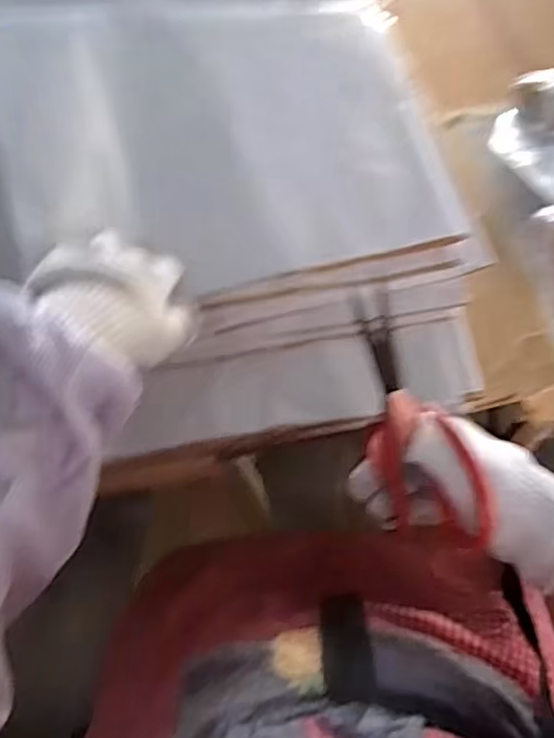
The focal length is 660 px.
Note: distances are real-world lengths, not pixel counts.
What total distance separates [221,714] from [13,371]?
0.227 metres

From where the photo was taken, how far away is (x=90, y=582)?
106.4 centimetres

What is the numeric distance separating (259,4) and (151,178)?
0.220 metres

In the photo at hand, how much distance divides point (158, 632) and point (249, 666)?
17.1cm

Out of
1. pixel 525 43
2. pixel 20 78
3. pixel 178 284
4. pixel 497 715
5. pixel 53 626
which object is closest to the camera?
pixel 497 715

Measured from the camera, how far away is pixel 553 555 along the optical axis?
353 millimetres

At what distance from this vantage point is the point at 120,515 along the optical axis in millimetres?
1109

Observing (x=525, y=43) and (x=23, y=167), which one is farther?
(x=525, y=43)

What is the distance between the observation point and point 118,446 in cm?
49.0

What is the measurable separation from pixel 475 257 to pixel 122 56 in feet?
1.134

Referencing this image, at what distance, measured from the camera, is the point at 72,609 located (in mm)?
1036

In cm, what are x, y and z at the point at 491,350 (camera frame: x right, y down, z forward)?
(20.5, -1.8, 62.2)

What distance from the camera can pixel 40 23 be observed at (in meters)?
0.558

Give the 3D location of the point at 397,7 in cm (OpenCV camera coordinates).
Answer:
(15.5, -46.1, 85.0)

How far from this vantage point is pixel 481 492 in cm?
35.5

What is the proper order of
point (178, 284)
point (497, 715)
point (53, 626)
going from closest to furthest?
point (497, 715) < point (178, 284) < point (53, 626)

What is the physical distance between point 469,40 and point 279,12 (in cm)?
33.2

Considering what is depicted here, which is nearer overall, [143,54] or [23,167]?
[23,167]

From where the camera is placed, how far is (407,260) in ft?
1.831

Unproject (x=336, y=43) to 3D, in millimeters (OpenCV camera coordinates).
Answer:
(55, -299, 612)

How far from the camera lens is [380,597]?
0.549 m

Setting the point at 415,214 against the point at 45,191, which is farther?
the point at 415,214

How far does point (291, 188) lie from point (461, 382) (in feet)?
0.718
